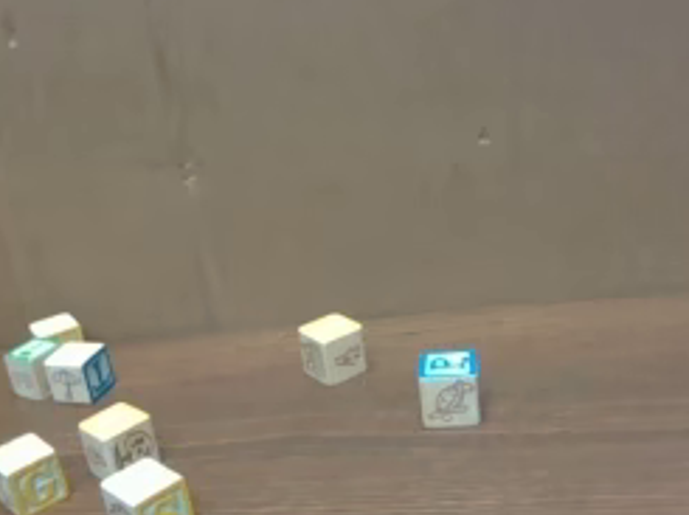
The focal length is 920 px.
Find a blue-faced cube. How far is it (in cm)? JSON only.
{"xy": [448, 367], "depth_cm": 48.0}
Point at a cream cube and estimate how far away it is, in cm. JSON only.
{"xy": [150, 505], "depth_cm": 42.5}
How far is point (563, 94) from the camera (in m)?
0.55
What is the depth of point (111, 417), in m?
0.49
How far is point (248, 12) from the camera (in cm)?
56.1
